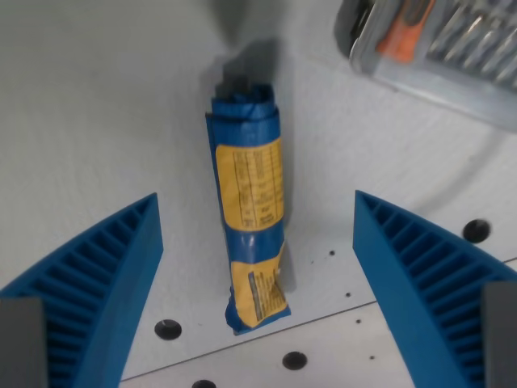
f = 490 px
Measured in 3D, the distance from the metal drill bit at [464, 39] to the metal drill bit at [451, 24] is 0.4 inches.
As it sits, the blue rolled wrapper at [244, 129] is 1.3 inches tall.
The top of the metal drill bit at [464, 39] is 0.7 inches above the table.
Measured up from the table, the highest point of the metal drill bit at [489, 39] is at 0.6 inches.
